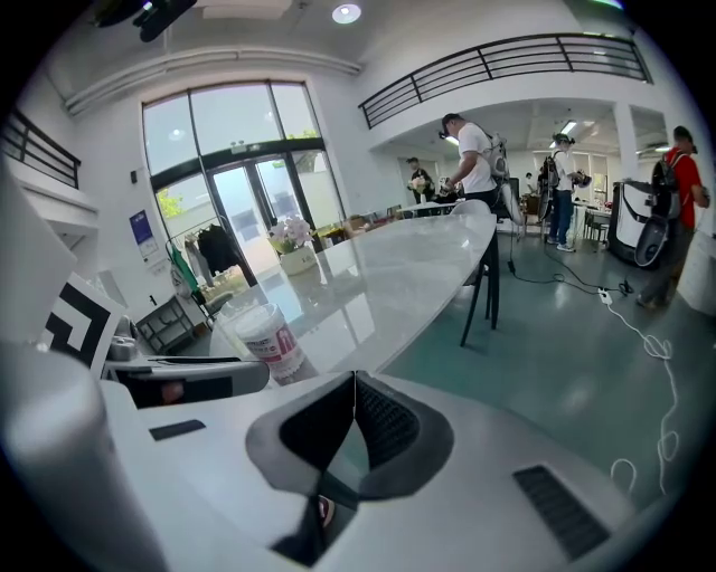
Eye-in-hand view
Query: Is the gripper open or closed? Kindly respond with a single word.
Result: Closed
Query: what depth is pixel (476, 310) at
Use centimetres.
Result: 115.2 cm
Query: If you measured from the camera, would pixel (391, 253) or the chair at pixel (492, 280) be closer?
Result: pixel (391, 253)
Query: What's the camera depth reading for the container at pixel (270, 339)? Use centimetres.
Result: 15.8 cm
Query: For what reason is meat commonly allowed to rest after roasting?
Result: Resting allows the juices to redistribute, so that the meat remains moist when it is carved.
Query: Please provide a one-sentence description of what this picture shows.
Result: A wide-angle view from a gripper shows a bright, high-ceilinged room with a glossy white table holding a clear plastic container and a pot of pale flowers, while several people, some wearing backpack-like equipment, stand in the background.
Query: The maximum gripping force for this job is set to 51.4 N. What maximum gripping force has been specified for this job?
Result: 51.4 N
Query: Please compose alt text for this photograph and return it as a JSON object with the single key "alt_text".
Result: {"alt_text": "Fisheye view over a gripper toward a white table with a potted flower arrangement, with people standing in a spacious room beyond."}
